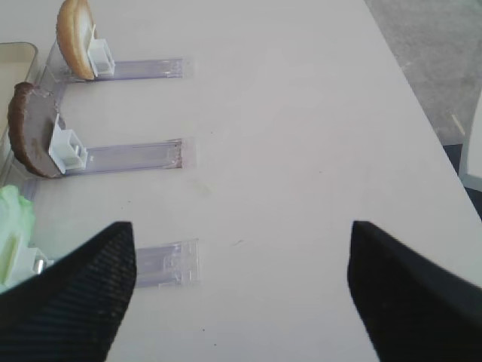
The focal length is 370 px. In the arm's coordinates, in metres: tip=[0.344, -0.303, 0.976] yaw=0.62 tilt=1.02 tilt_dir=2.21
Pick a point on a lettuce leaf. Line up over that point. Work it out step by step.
Lettuce leaf: at (15, 218)
Going straight down, the gripper lands at: (246, 358)
Gap right in the image ~ -0.183 m
Gap up in the image ~ 0.091 m
Image right, in the arm's axes = (cos(yaw), sin(yaw)) = (cos(0.62), sin(0.62)) = (0.814, 0.581)
Image up, in the arm's axes = (-sin(yaw), cos(yaw)) = (-0.581, 0.814)
Move = gap right * image right + gap up * image up = -0.183 * (0.814, 0.581) + 0.091 * (-0.581, 0.814) = (-0.202, -0.032) m
Target = tip + move = (0.344, -0.303) + (-0.202, -0.032) = (0.142, -0.335) m
Length of the move = sqrt((-0.202)**2 + (-0.032)**2) = 0.205 m
Already lined up (within 0.02 m)? 0.205 >= 0.02, so no
